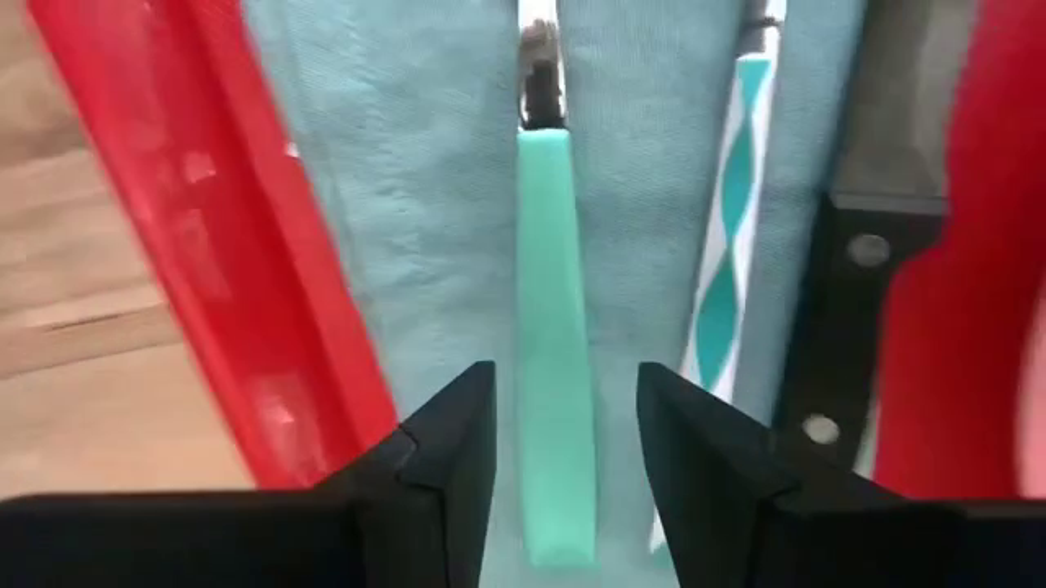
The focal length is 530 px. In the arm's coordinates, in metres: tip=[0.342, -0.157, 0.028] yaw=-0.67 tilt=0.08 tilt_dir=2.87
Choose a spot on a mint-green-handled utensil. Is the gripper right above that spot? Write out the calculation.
Mint-green-handled utensil: at (554, 329)
Going straight down, the gripper lands at: (575, 363)
Offset right in the image ≈ -0.005 m
Offset up in the image ≈ 0.009 m
Image right, in the arm's axes = (cos(yaw), sin(yaw)) = (cos(-0.67), sin(-0.67)) = (0.784, -0.621)
Image up, in the arm's axes = (-sin(yaw), cos(yaw)) = (0.621, 0.784)
Move = offset right × image right + offset up × image up = -0.005 × (0.784, -0.621) + 0.009 × (0.621, 0.784) = (0.002, 0.010) m
Goal = tip + move = (0.342, -0.157) + (0.002, 0.010) = (0.344, -0.147) m
Distance to move = √(0.002² + 0.010²) = 0.010 m
Lined up (within 0.02 m)? 0.010 < 0.02, so yes
